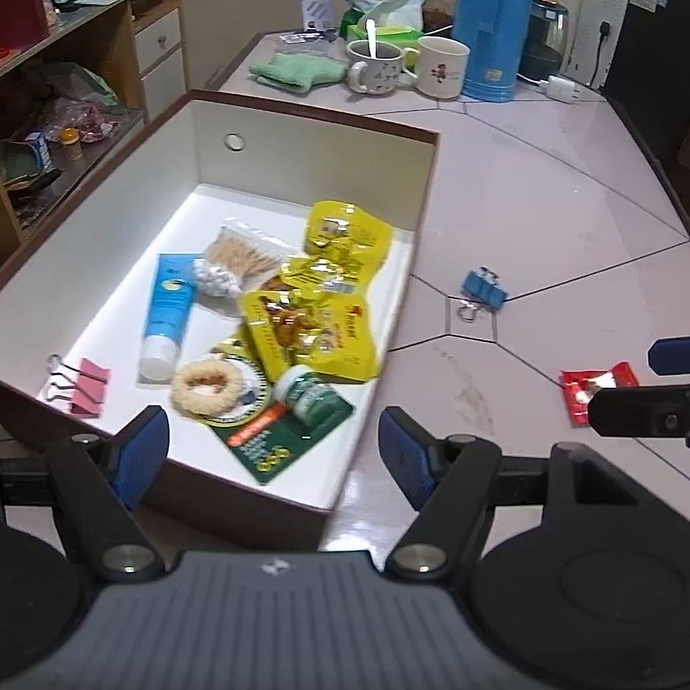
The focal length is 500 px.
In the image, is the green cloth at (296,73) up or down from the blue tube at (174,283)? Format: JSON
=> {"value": "up"}
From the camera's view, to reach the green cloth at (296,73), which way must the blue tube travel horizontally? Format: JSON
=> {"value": "right"}
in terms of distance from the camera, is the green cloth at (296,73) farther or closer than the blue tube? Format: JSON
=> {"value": "farther"}
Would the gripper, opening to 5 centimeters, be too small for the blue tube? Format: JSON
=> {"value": false}
